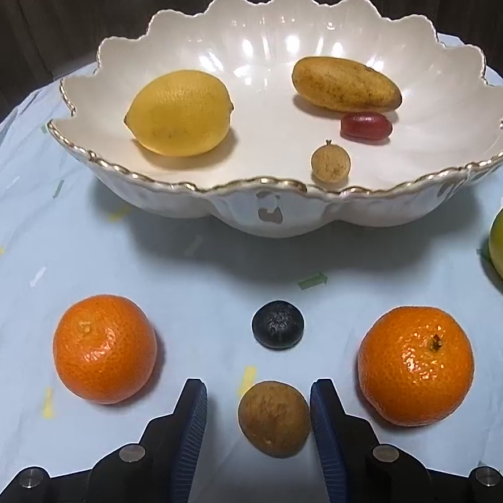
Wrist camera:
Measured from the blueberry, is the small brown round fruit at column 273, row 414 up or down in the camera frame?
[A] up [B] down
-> [B]
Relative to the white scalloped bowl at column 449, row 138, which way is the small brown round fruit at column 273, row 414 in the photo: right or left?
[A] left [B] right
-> [A]
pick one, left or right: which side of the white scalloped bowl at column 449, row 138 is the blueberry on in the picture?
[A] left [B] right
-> [A]
